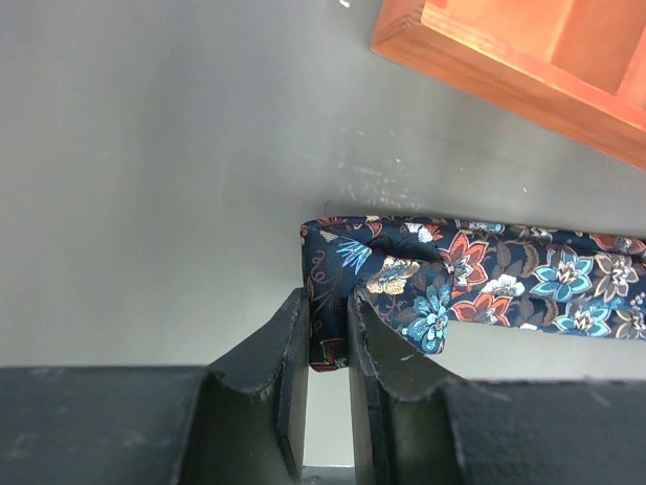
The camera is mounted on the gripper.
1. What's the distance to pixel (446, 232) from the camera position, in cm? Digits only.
19.0
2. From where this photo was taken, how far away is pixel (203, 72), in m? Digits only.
0.165
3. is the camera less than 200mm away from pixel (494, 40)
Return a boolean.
true
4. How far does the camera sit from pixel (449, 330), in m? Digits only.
0.224
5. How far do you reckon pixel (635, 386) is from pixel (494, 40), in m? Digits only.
0.139
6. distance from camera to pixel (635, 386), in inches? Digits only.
1.3
